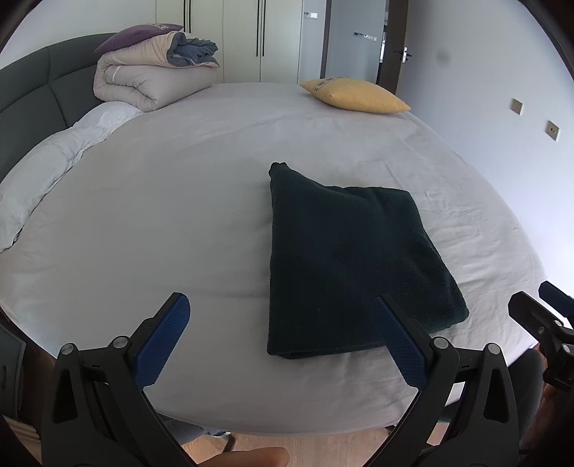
Between the yellow pillow at (354, 95) and the white bed sheet at (161, 200), which is nearer the lens? the white bed sheet
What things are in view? A bed with a pale sheet, a dark folded garment, pillows, rolled bedding, cabinets, a door, wall switches and black gripper parts with blue pads.
Is the distance from the camera to the dark green folded garment at (352, 259) greater than the distance to the spot at pixel (473, 209)? Write 1 for yes and 0 for no. 0
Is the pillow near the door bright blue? No, it's yellow.
Could you tell me how far apart the dark green folded garment at (352, 259) and the yellow pillow at (354, 95) really are (inches)? Roughly is fine. approx. 29 inches
Need the closer of the spot at pixel (200, 158) and the rolled beige duvet at (150, 79) to the camera. the spot at pixel (200, 158)
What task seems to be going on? A garment seems to be getting folded on a bed.
